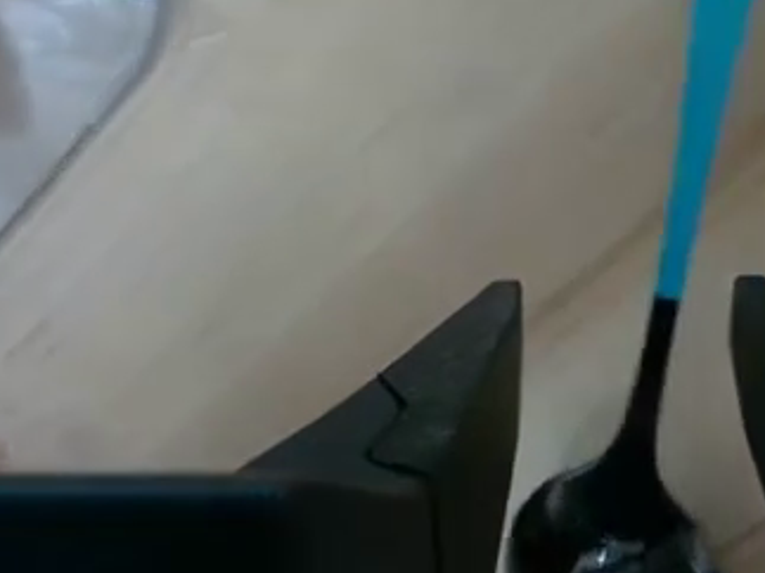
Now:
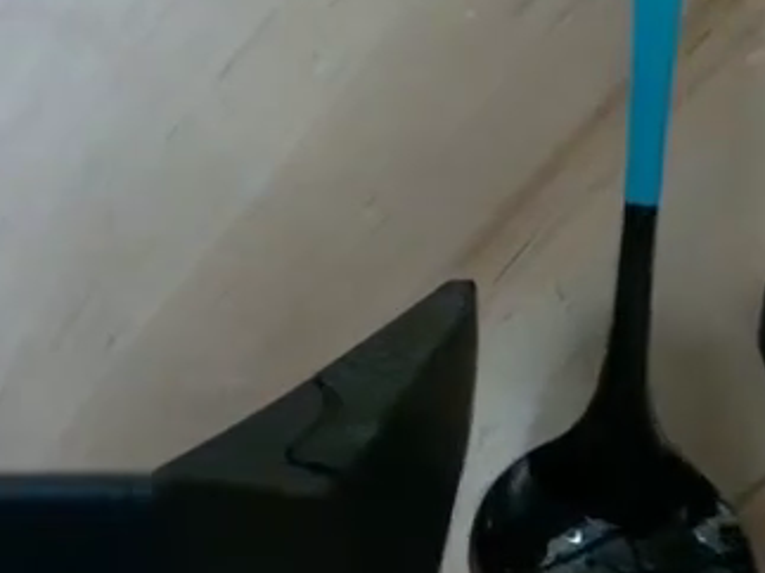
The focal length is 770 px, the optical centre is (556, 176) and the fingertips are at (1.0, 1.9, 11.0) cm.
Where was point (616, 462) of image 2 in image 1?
[628, 488]
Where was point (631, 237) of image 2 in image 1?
[656, 321]
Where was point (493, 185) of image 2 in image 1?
[559, 268]
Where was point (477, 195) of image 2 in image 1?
[545, 273]
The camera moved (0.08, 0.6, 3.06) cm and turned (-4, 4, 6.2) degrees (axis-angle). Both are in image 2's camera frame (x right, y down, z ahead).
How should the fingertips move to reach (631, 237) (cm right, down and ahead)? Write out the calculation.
In image 1: (656, 321)
Lens distortion: small
Corrected for the turn = (656, 321) rotated by (4, -4, -6.2) degrees = (613, 257)
Disparity in y = 257 - 237 = 20 px
Pixels from centre = 257 - 176 = 81 px
Depth = (focal length * move down - pixels from centre * move ahead) / disparity = (770 * 0.6 - 81 * 3.06) / 20 = (462 - 247.86) / 20 = 214.14 / 20 = 10.7 cm
Right of the camera = (x - centre x) * depth / focal length = (631 - 556) * 10.7 / 770 = 1.0 cm
Down from the camera = (y - centre y) * depth / focal length = (237 - 176) * 10.7 / 770 = 0.8 cm
Offset = (right, down, depth) - fingertips = (1.0, 0.8, 10.7) - (1.0, 1.9, 11.0) = (0.0, -1.1, -0.3) cm
Between the fingers? maybe
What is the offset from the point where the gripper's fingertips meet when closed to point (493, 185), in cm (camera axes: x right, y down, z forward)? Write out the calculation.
In image 1: (559, 268)
Lens distortion: small
Corrected for the turn = (559, 268) rotated by (4, -4, -6.2) degrees = (512, 216)
Disparity in y = 216 - 185 = 31 px
Pixels from centre = 216 - 176 = 40 px
Depth = (focal length * move down - pixels from centre * move ahead) / disparity = (770 * 0.6 - 40 * 3.06) / 31 = (462 - 122.4) / 31 = 339.6 / 31 = 11.0 cm
Right of the camera = (x - centre x) * depth / focal length = (493 - 556) * 11.0 / 770 = -0.9 cm
Down from the camera = (y - centre y) * depth / focal length = (185 - 176) * 11.0 / 770 = 0.1 cm
Offset = (right, down, depth) - fingertips = (-0.9, 0.1, 11.0) - (1.0, 1.9, 11.0) = (-1.9, -1.8, 0.0) cm
Between the fingers? maybe
